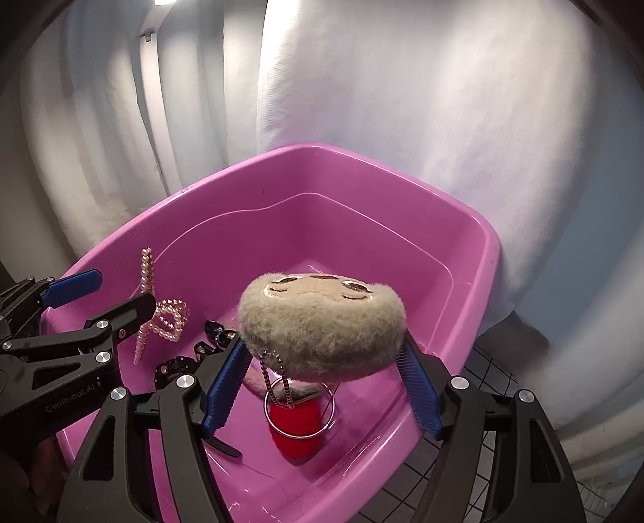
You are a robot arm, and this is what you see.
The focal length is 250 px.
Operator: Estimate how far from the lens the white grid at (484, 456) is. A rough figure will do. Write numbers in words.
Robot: one hundred ninety-six millimetres
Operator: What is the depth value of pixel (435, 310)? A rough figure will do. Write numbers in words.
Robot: two hundred twenty-eight millimetres
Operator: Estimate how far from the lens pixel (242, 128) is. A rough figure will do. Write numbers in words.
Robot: three hundred fifty-six millimetres
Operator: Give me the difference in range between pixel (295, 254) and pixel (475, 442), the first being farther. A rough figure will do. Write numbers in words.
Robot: three hundred seventeen millimetres
